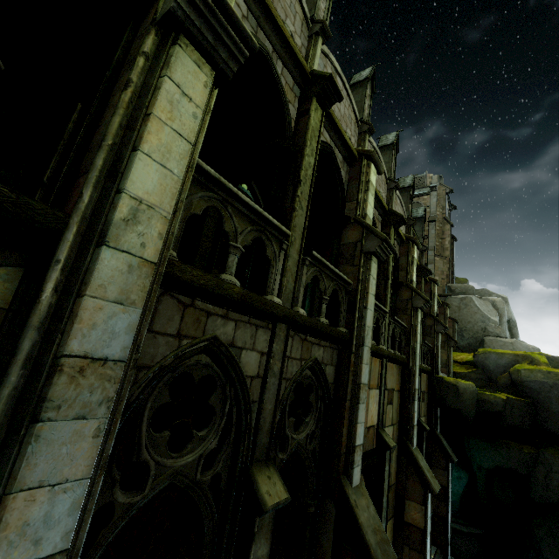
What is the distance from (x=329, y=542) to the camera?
220 inches

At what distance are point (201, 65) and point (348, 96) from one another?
51.7 ft

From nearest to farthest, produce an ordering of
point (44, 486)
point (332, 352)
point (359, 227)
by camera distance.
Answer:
point (44, 486)
point (332, 352)
point (359, 227)

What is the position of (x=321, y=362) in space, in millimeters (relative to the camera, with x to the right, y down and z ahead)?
(927, 1826, 6117)

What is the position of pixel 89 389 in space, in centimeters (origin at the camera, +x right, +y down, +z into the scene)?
(-146, 85, 215)

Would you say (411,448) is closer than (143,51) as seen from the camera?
No

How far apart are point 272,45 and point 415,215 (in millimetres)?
30480

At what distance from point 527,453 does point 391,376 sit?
13.0m

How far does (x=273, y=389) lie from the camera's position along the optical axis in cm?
472

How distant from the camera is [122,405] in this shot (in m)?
2.51

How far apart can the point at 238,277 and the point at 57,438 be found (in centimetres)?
2903

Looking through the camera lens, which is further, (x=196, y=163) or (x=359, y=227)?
(x=359, y=227)

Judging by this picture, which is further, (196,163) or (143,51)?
(196,163)

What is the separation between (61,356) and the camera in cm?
203

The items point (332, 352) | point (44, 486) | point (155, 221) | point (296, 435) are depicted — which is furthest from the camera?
point (332, 352)

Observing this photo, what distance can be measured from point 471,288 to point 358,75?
23728 mm

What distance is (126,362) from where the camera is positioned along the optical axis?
244 cm

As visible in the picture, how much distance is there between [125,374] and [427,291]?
18.3 meters

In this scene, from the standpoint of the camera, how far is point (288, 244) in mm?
5016

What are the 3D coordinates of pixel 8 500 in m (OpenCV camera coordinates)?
(-1.74, 1.42, 1.79)

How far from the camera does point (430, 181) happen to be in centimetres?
3647

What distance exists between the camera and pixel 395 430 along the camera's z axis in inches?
410

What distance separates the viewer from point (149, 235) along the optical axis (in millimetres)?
2568
